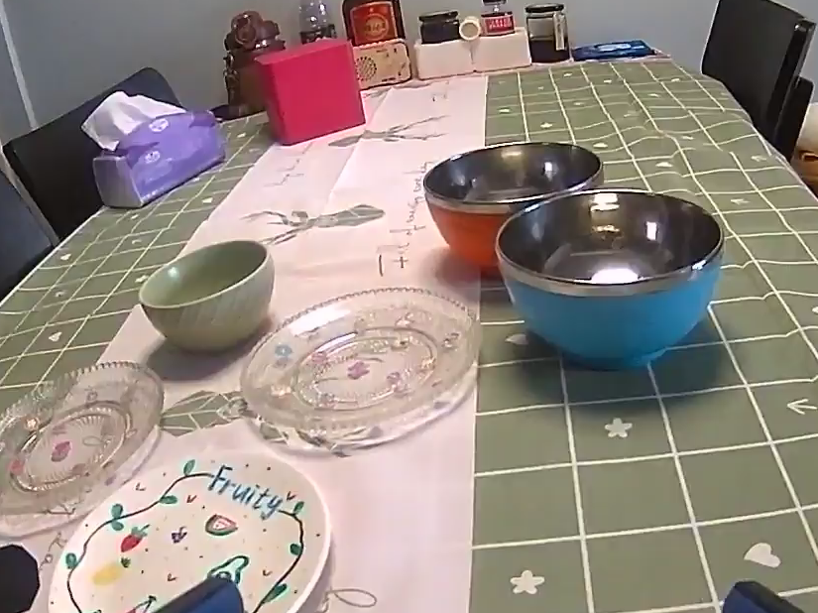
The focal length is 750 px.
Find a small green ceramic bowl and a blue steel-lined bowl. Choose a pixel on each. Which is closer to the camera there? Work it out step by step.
Small green ceramic bowl: at (207, 303), depth ≈ 45.0 cm
Blue steel-lined bowl: at (587, 298), depth ≈ 36.4 cm
Comparison: 36.4 < 45.0
Answer: blue steel-lined bowl
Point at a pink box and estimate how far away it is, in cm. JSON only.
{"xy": [311, 83], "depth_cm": 89.5}
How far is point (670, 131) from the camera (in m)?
0.761
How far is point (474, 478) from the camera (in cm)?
36.3
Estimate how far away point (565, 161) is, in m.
0.534
